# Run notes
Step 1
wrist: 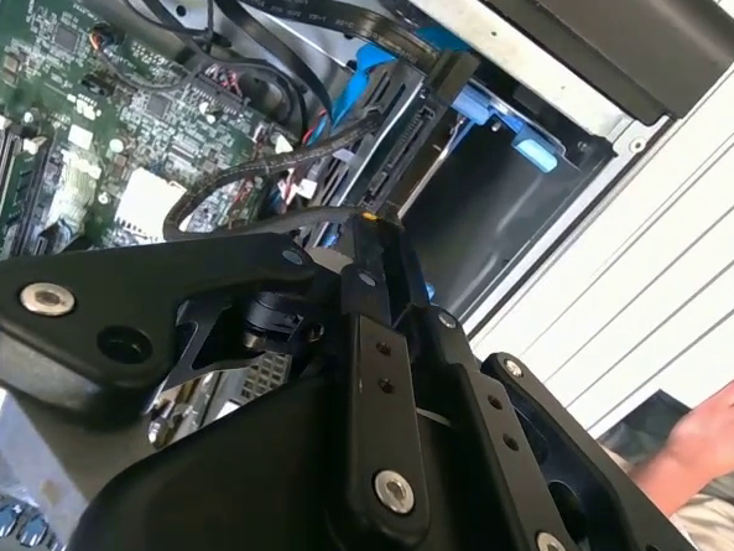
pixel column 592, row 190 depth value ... 17.1 cm.
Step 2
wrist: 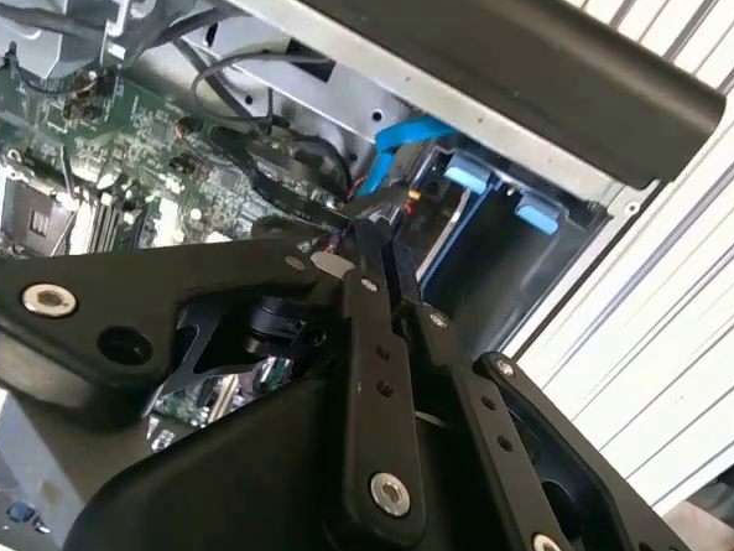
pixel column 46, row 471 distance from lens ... 6.1 cm.
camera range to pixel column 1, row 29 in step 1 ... 28.1 cm.
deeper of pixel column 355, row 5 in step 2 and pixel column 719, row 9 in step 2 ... Pixel column 719, row 9 in step 2.
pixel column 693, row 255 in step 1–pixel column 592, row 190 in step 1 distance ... 26.2 cm.
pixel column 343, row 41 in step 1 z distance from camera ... 20.9 cm.
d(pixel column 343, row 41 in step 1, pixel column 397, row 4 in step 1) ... 5.0 cm.
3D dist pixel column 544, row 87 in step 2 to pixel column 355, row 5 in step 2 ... 6.6 cm.
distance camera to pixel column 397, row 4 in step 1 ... 16.5 cm.
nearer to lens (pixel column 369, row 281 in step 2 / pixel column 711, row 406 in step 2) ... Pixel column 369, row 281 in step 2.
